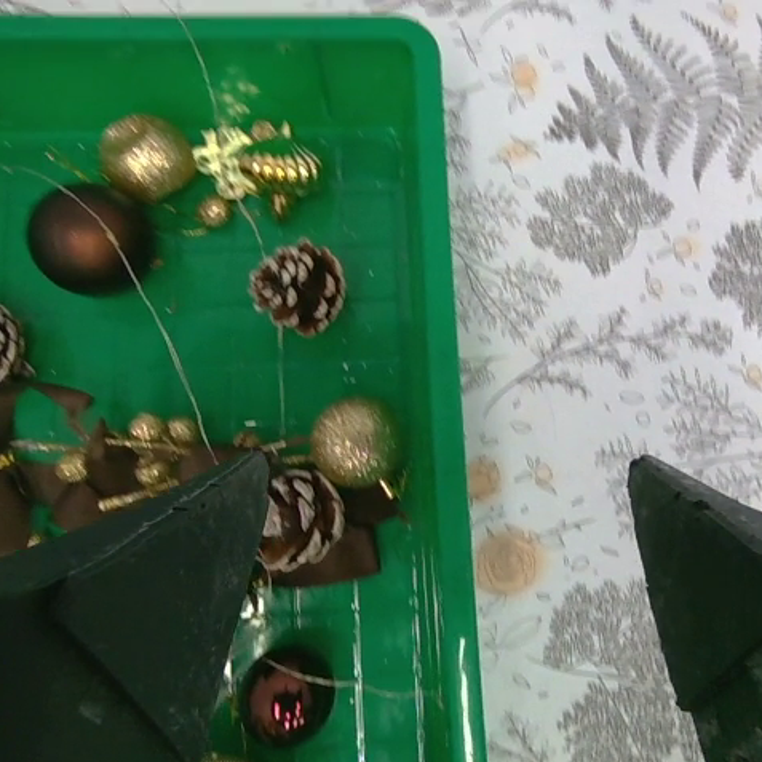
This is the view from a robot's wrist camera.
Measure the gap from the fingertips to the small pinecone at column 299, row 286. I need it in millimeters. Looks like 136mm.
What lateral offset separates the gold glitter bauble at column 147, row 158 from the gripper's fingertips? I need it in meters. About 0.129m to the left, I think.
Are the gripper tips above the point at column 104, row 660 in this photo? Yes.
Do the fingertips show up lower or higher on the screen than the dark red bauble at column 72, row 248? The fingertips are lower in the picture.
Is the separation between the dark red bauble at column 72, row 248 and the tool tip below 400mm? Yes
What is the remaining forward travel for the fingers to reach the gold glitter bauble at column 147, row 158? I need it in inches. Approximately 6.4in.
